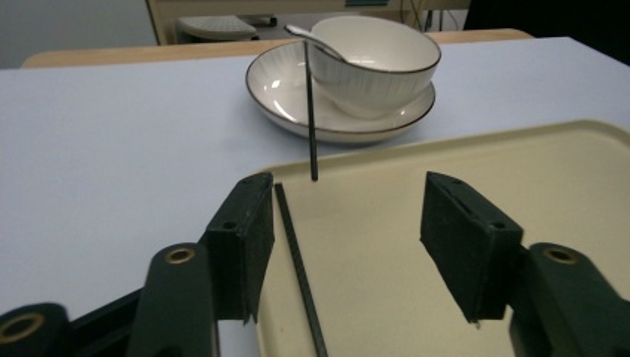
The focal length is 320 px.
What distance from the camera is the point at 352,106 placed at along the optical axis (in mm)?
273

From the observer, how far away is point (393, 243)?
0.213 metres

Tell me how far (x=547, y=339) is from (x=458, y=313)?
0.134 metres

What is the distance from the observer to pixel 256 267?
0.262ft

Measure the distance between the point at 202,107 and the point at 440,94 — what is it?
25.8 cm

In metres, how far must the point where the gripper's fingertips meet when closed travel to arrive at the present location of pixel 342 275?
0.095

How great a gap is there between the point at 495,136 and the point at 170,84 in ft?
1.082

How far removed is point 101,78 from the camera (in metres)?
0.341

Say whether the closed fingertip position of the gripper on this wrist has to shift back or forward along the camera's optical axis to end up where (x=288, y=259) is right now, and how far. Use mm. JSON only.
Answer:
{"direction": "forward", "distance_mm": 85}

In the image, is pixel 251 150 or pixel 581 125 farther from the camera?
pixel 581 125

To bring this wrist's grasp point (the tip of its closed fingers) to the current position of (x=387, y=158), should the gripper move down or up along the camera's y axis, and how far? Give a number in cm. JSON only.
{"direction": "up", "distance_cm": 2.4}

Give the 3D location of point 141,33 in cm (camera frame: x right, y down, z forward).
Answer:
(-65.9, -55.2, 121.6)

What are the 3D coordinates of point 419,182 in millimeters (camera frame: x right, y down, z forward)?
(83, 3, 256)

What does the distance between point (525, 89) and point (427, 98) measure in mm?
183

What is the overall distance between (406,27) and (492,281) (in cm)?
29.8

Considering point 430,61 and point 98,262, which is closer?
point 98,262

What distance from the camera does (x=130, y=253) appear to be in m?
0.197

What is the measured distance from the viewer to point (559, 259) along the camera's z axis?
6.6 cm

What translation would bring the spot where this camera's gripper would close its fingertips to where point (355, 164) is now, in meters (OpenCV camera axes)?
(0.023, -0.019, 0.147)

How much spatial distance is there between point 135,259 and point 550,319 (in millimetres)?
206

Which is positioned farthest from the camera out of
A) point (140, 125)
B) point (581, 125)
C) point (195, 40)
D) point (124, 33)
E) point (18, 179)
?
point (195, 40)

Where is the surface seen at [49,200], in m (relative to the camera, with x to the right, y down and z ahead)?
(-0.184, 0.015, 0.221)

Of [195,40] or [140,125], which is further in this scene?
[195,40]

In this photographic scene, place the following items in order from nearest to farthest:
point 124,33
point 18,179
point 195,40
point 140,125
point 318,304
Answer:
point 318,304 < point 18,179 < point 140,125 < point 124,33 < point 195,40

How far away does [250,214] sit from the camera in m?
0.077

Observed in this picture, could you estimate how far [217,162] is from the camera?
261 mm

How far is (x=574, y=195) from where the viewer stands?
0.846ft
